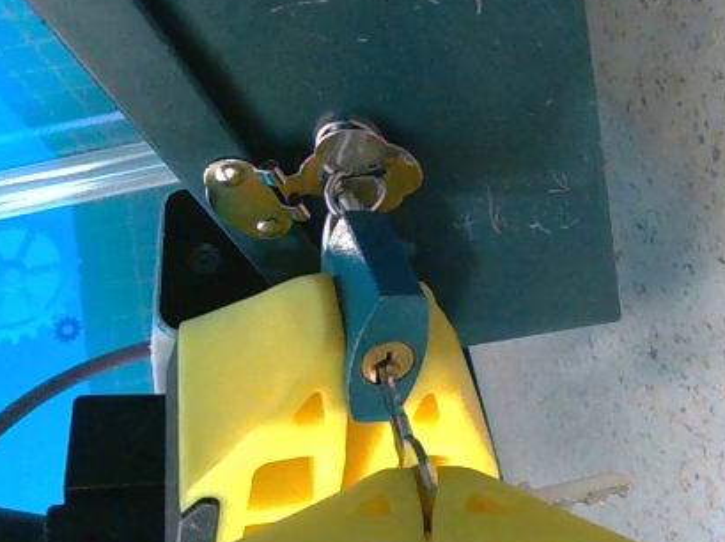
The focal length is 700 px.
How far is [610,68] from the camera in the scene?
0.659ft

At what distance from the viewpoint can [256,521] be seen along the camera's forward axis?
0.110 meters

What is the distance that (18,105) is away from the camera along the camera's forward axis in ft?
2.406

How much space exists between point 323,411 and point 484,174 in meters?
0.051

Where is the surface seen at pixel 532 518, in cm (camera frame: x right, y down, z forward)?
(1.9, 2.7, 7.5)

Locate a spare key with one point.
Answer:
(578,487)

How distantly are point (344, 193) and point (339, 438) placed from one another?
1.61 inches

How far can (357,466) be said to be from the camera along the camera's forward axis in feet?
0.363

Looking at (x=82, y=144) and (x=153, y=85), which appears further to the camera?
(x=82, y=144)

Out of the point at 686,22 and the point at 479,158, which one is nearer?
the point at 479,158

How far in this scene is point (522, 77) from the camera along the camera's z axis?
106mm

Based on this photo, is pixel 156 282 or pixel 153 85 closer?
pixel 153 85

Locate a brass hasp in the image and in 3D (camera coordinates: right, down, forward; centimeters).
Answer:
(316,178), at (-0.8, -1.6, 12.0)

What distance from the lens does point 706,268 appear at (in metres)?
0.170

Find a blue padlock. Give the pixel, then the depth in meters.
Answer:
[380, 323], 0.097 meters

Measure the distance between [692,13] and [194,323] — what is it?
0.127 meters

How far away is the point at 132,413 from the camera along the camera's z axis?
168 millimetres

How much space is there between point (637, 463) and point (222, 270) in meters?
0.171

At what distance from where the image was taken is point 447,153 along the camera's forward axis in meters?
0.119

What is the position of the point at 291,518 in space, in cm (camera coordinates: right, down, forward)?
(-0.8, 2.7, 7.8)
